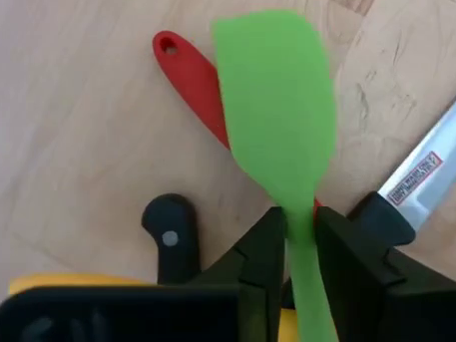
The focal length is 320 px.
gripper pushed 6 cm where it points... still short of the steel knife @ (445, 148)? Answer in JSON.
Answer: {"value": false}
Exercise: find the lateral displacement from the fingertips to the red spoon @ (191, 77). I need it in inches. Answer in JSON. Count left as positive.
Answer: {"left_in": 1.6}
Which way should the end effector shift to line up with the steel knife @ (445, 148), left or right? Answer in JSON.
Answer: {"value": "right"}
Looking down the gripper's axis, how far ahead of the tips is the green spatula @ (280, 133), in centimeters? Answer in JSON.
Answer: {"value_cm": 0.6}
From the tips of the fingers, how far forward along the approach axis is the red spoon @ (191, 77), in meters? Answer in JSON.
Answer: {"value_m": 0.036}
